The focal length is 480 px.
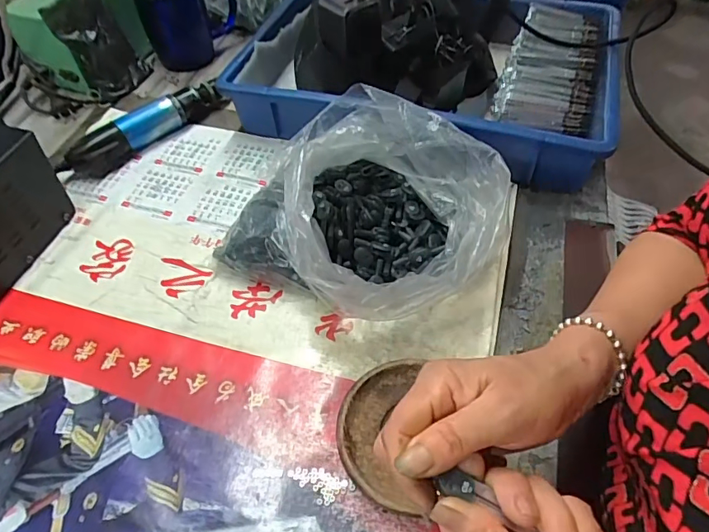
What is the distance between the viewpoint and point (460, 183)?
1.476ft

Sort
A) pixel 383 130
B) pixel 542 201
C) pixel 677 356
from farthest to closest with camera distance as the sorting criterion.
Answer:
pixel 542 201
pixel 383 130
pixel 677 356

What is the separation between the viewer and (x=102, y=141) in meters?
0.544

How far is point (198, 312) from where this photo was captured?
44.6 centimetres

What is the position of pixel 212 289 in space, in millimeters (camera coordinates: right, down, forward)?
(-136, 23, 461)

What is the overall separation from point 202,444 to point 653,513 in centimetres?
30.3

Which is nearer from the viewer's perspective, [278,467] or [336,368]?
[278,467]

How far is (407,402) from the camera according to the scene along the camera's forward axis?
260 millimetres

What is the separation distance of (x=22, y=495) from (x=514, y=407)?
36.0cm

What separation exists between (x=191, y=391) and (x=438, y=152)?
0.306m

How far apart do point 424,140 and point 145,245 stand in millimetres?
300

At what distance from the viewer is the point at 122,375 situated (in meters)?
0.413

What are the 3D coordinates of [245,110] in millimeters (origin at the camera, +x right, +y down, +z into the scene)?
(-125, -179, 552)

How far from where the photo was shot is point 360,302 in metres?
0.383

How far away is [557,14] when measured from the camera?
1.955ft

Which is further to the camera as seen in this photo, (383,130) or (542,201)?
(542,201)

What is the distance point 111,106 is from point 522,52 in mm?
516

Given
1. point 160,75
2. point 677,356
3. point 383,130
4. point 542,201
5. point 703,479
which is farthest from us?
point 160,75

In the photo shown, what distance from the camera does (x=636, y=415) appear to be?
0.253m

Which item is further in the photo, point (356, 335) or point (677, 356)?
point (356, 335)

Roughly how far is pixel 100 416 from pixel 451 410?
0.294 meters

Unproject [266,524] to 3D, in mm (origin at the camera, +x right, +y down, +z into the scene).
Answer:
(-62, 183, 340)

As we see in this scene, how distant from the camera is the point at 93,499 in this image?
353mm
